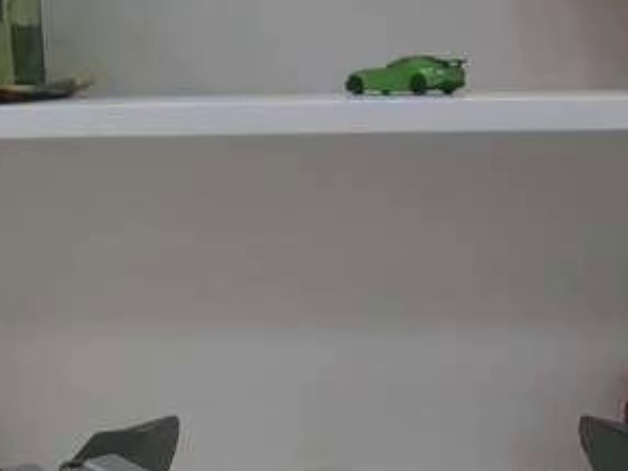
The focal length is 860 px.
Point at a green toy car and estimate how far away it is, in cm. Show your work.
Location: (417, 77)
Endpoints: (349, 76), (465, 76)
Size in the image = 465 - 349 = 116 px
Real size ≈ 7.7 cm
Distance = focal length · real size / size in the image = 860 · 7.7 / 116 = 57.1 cm
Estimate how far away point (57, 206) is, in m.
0.74
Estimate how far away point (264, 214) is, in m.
0.73
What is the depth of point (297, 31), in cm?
70.1
